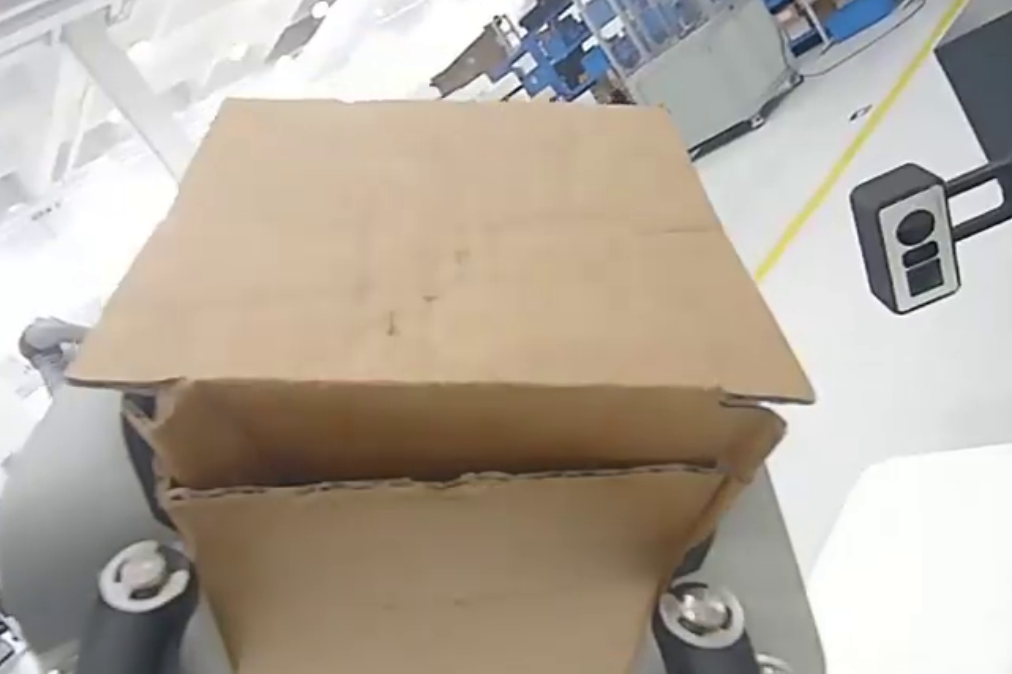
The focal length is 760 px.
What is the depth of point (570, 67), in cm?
654.5
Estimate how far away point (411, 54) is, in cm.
737.5
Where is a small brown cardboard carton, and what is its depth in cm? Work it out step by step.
Pixel: (464, 368)
Opposite edges: (153, 404), (771, 404)
Size in pixels = 771 - 153 = 618 px
True size: about 6.9 cm
Depth = focal length * true size / size in pixels = 760 * 6.9 / 618 = 8.5 cm
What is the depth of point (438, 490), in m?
0.092
